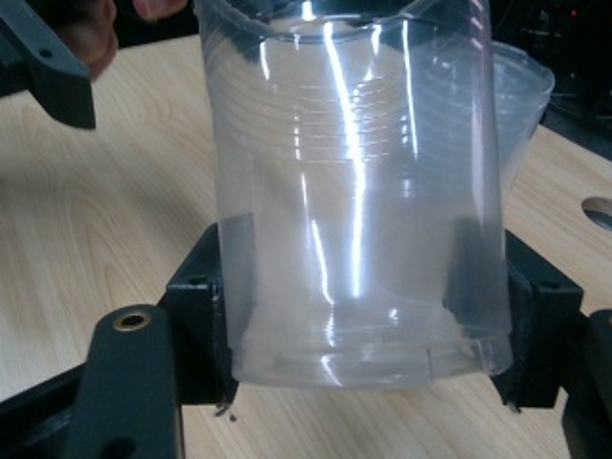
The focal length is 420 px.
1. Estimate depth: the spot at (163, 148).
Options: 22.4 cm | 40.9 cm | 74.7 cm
40.9 cm
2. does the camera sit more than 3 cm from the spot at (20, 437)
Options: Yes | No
Yes
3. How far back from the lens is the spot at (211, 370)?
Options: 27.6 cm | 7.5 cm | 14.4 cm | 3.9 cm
7.5 cm
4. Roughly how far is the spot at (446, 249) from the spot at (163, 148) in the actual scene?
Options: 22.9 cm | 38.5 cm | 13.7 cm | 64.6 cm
38.5 cm
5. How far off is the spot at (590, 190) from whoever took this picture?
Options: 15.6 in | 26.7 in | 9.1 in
15.6 in
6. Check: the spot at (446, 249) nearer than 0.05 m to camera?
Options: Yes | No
No
